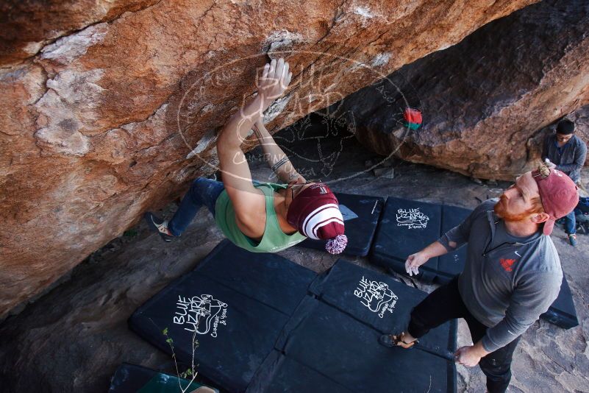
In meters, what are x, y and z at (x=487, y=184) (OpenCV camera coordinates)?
(2.57, -0.16, 4.83)

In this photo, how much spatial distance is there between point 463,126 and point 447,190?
38.0 inches

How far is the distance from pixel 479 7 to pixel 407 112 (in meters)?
2.03

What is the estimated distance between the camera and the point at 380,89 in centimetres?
476

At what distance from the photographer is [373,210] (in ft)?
13.7

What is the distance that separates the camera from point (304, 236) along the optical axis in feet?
6.36

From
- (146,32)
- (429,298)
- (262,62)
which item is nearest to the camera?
(146,32)

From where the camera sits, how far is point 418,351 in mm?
2838

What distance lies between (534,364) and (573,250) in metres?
1.66

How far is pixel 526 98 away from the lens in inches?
155

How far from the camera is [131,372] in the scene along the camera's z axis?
246cm

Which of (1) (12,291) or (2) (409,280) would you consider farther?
(2) (409,280)

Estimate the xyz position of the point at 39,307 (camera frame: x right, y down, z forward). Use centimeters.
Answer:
(-222, 97, 317)

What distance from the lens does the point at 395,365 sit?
2730 mm

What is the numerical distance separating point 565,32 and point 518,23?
1.57 ft

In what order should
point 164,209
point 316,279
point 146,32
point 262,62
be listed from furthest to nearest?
point 164,209, point 316,279, point 262,62, point 146,32

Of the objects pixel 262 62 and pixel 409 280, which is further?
pixel 409 280

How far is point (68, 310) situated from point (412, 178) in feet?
13.9

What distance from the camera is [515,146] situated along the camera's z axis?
4.31m

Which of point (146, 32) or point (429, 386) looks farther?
point (429, 386)

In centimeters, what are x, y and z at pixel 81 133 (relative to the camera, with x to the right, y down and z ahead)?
(-101, -30, 173)

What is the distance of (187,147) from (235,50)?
94cm

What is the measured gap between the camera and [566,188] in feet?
5.46
